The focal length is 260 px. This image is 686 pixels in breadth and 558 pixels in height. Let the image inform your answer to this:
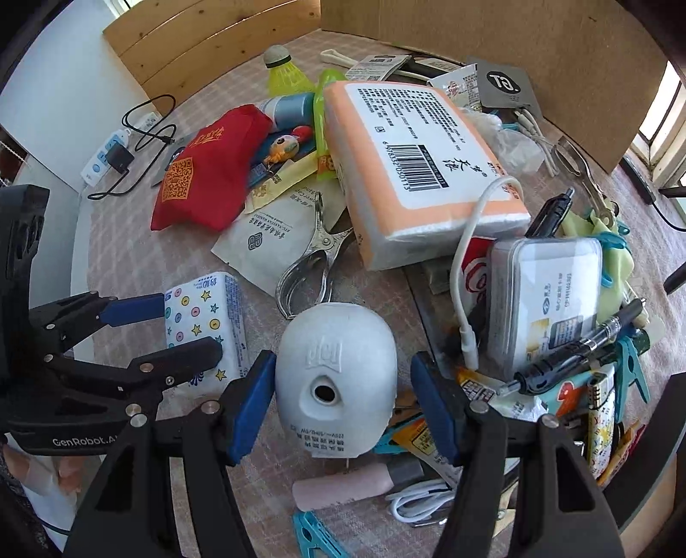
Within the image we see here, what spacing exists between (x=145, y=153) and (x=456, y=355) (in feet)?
1.568

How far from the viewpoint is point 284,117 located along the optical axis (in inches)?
7.77

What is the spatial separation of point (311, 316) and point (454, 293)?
0.193ft

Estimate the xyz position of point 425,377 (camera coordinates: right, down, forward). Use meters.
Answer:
(0.032, 0.035, 0.095)

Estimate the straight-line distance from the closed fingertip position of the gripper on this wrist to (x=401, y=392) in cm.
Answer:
3.7

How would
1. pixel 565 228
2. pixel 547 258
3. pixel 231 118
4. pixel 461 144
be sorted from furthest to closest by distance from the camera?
pixel 231 118 > pixel 565 228 > pixel 461 144 > pixel 547 258

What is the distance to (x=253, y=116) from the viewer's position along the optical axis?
6.76 inches

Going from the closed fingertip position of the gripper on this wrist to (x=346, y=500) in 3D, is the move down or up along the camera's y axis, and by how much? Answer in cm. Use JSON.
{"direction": "down", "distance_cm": 7.6}

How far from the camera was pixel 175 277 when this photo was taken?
19.3 cm

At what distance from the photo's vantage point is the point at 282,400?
0.319ft

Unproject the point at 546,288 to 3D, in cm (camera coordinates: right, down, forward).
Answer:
(9.1, 0.1, 9.3)

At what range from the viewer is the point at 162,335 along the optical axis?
0.178 m

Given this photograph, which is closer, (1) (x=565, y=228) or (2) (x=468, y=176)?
(2) (x=468, y=176)

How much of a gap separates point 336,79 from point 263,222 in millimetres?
164

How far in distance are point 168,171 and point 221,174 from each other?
59mm

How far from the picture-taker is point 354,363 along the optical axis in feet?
0.298

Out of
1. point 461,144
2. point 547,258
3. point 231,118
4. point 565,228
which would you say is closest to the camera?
point 547,258

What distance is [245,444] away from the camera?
7.0 centimetres

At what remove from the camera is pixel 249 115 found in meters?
0.171

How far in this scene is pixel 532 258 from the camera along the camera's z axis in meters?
0.091

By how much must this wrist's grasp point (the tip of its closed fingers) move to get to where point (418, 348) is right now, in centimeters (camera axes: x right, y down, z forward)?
(4.1, -0.2, 1.2)

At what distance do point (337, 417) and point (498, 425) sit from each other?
5.7cm

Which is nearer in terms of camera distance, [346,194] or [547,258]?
[547,258]

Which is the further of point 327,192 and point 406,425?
point 327,192

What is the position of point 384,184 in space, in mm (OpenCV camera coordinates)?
(16, -41, 101)

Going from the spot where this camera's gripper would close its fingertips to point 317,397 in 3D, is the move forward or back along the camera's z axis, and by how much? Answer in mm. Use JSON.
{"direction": "back", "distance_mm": 35}

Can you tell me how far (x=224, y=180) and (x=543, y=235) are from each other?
8.54 inches
